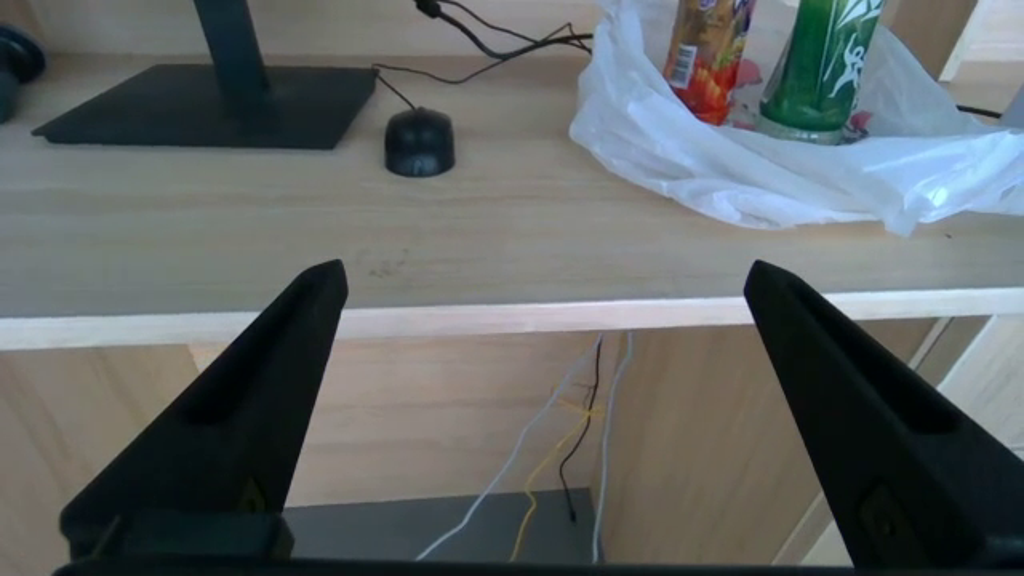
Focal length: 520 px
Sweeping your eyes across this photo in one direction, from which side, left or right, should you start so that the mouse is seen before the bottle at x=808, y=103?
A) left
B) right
A
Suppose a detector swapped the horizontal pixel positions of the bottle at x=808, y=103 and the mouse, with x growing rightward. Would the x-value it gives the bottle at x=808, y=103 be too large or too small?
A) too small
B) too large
A
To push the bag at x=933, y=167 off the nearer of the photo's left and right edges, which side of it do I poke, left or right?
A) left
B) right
A
